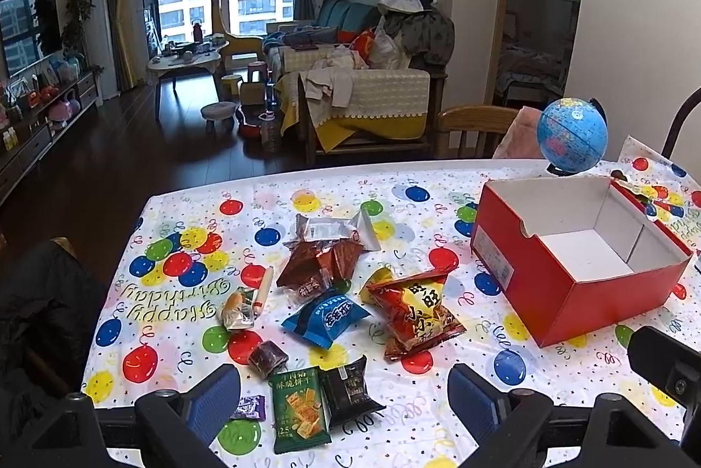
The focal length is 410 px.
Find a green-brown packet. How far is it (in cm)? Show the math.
Position in the image: (299, 414)
Opposite edges: (274, 414), (323, 406)
Span in the image = sqrt((323 - 274)**2 + (414 - 406)**2) = 50 px
Actual span ~ 4.7 cm
Depth = focal length * actual span / span in the image = 410 * 4.7 / 50 = 38.5 cm
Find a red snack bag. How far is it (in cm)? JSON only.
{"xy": [419, 322], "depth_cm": 41.4}
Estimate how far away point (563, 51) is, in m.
3.025
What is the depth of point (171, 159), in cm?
245.0
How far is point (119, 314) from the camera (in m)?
0.467
